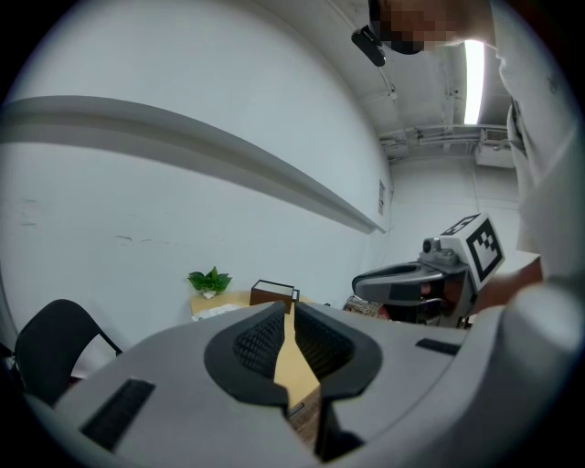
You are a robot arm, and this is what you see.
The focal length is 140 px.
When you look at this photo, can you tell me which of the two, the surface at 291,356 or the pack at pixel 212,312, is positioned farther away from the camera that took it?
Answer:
the pack at pixel 212,312
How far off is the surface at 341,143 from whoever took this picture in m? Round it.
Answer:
around 1.09 m
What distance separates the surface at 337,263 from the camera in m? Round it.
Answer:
around 1.51 m
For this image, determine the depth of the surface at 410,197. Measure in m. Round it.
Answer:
around 2.34 m
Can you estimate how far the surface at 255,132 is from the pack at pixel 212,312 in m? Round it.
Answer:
around 0.80 m
